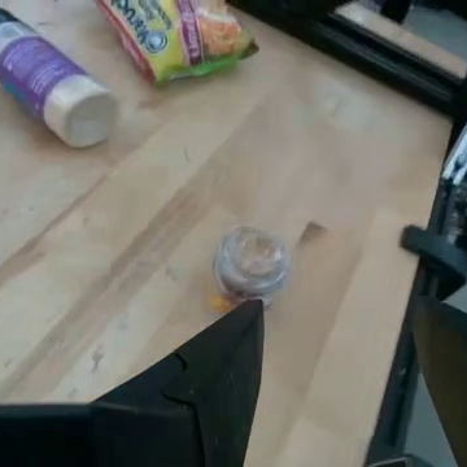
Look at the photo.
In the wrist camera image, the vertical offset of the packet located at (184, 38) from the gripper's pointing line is 9.5 centimeters up.
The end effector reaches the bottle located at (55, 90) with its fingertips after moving 16.7 centimeters to the left, 5.3 centimeters up and 18.9 centimeters forward.
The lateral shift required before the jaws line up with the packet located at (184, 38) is 10.9 centimeters to the left.
